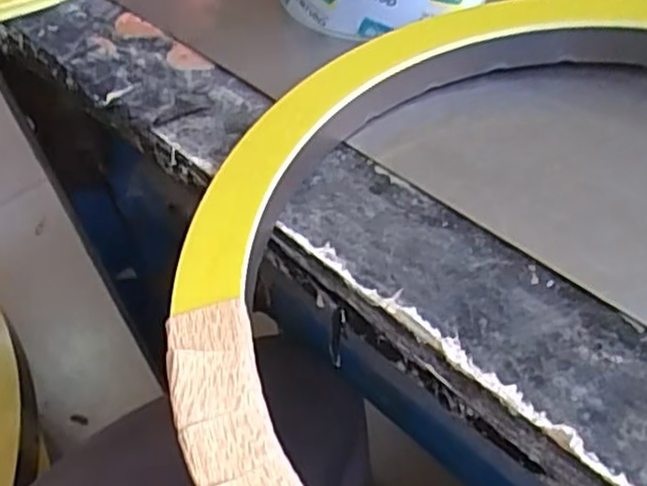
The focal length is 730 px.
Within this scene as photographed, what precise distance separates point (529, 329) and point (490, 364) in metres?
0.015

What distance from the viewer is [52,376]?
3.453ft

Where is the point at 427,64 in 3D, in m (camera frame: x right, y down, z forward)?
(0.035, -0.060, 0.239)

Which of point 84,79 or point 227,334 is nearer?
point 227,334

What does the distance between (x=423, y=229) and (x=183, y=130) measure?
9.5 cm

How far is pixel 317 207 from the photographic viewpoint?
22.3 centimetres

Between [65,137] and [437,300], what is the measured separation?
354 mm

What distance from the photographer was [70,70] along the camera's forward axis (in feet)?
0.910

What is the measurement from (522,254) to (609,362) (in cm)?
3.8

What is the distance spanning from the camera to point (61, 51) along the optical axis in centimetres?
28.5

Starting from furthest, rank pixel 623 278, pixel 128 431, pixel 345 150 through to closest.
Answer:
1. pixel 128 431
2. pixel 345 150
3. pixel 623 278

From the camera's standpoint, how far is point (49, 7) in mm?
308

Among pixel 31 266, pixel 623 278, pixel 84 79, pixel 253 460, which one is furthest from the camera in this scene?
pixel 31 266

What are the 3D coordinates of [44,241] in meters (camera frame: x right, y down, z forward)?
(-0.482, -0.004, 1.269)

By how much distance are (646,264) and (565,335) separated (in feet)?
0.113

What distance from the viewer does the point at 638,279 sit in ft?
0.634

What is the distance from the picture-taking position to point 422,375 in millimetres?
191

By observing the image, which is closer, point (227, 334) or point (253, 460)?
point (253, 460)

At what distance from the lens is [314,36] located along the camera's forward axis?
29.1 cm

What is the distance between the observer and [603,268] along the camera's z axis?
19.7 cm

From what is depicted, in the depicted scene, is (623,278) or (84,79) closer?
(623,278)

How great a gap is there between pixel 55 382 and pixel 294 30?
890 millimetres

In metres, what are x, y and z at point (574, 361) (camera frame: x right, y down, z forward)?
(0.062, 0.029, 0.179)
